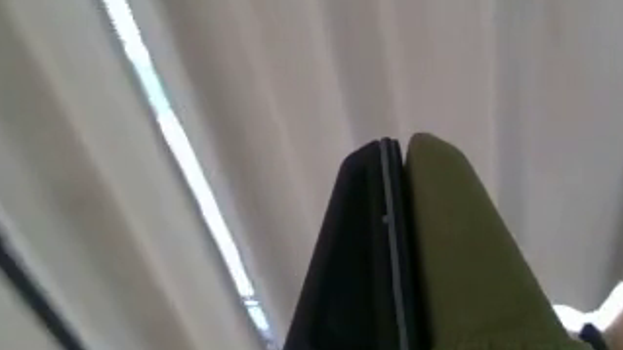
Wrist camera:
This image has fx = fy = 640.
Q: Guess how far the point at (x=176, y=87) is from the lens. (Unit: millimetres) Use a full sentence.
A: From the viewpoint of this photo, the point at (x=176, y=87) is 686 millimetres away.
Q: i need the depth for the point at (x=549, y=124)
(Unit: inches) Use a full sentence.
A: Looking through the camera, the point at (x=549, y=124) is about 35.1 inches away.
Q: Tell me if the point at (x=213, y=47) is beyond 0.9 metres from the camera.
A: No.
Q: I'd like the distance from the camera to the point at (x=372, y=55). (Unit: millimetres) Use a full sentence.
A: In this image, the depth of the point at (x=372, y=55) is roughly 756 millimetres.
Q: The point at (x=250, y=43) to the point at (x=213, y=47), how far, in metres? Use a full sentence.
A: Taking depth into account, the point at (x=250, y=43) and the point at (x=213, y=47) are 0.043 metres apart.
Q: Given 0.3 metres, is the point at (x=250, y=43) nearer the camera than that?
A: No.
